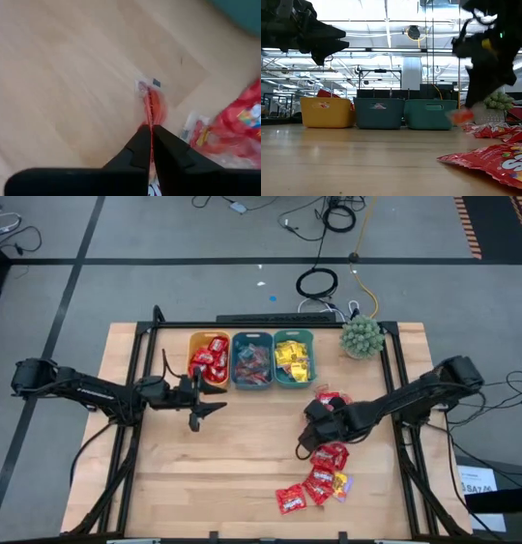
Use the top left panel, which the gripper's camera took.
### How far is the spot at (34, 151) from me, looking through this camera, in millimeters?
About 154 millimeters.

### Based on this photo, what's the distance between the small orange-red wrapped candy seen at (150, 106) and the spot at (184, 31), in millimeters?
About 82 millimeters.

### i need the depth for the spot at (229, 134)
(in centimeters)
About 14.6 centimeters.

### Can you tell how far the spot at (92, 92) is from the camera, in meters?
About 0.163 meters.

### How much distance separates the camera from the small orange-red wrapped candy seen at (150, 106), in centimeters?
About 15.9 centimeters.

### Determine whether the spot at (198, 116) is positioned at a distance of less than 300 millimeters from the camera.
Yes.

